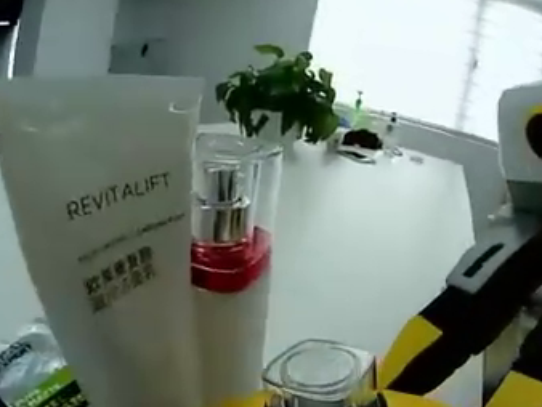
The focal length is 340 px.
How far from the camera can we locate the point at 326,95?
100.2 centimetres

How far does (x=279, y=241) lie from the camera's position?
0.439 m

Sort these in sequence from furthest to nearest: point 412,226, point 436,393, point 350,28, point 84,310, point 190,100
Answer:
point 350,28
point 412,226
point 436,393
point 190,100
point 84,310

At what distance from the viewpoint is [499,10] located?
1.677m

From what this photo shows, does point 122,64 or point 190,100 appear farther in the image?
point 122,64

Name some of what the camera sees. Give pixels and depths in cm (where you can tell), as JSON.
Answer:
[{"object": "white table", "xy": [382, 225], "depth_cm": 54.4}, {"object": "clear cap", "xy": [318, 385]}, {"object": "potted plant", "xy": [279, 96], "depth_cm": 91.2}, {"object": "tall white REVITALIFT tube", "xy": [109, 257], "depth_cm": 7.3}]

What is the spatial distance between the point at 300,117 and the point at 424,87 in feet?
5.213

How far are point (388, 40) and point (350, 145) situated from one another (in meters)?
1.242

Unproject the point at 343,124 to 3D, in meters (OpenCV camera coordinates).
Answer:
(0.314, -0.356, 1.454)

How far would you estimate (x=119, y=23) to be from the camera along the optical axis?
314.8 cm

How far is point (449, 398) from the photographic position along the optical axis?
198 mm

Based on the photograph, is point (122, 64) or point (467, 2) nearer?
point (467, 2)

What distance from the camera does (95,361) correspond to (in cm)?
7.3

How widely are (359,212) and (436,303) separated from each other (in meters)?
0.472

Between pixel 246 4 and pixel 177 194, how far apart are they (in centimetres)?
292.9

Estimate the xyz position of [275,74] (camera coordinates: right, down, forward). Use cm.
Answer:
(0.2, -37.4, 93.6)

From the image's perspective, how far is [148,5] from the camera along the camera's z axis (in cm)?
293.5

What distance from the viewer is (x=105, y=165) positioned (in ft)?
0.229
